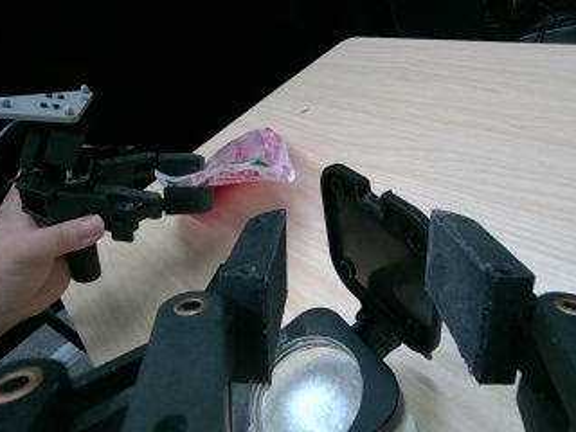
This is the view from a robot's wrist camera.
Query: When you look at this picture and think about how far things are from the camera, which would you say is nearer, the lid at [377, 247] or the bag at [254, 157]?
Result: The lid
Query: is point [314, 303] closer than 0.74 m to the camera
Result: Yes
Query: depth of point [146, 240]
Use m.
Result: About 0.469 m
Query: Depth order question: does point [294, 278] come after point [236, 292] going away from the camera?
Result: Yes
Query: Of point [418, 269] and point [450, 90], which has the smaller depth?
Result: Point [418, 269]
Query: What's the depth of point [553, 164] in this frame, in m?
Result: About 0.317 m
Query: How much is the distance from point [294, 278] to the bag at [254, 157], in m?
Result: About 0.140 m
